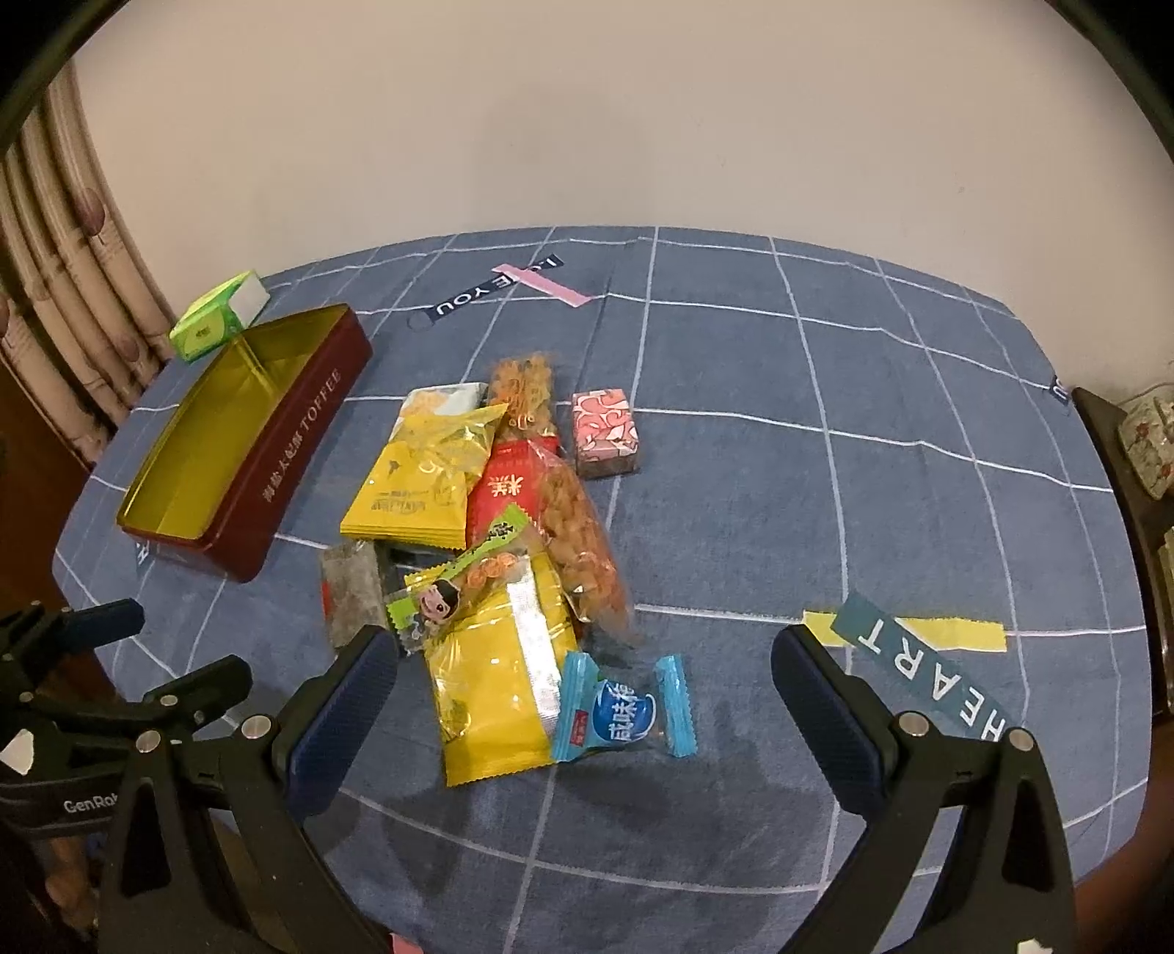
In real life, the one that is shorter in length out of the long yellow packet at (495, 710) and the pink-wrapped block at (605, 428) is the pink-wrapped block.
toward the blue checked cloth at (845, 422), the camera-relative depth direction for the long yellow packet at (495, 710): farther
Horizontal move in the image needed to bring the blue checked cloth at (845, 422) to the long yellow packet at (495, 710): left.
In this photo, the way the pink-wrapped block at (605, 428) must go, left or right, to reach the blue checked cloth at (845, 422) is right.
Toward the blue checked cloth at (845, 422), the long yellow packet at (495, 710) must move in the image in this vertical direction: up.
